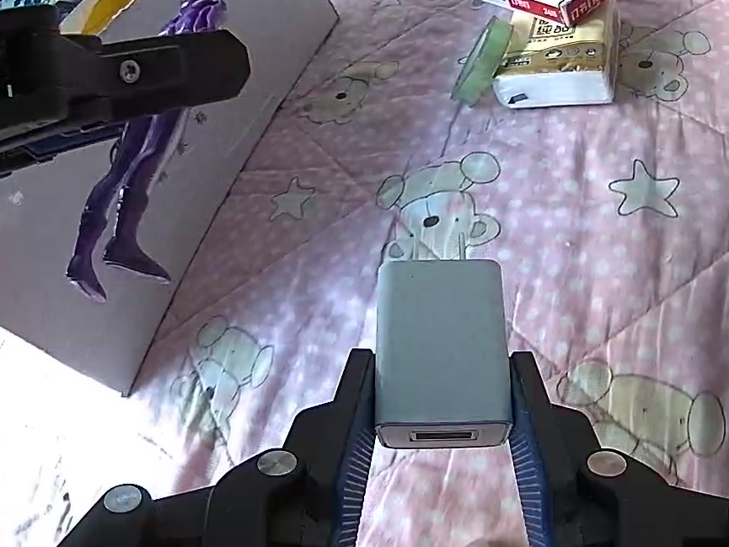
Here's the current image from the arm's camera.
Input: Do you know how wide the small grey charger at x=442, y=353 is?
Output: 2.9 cm
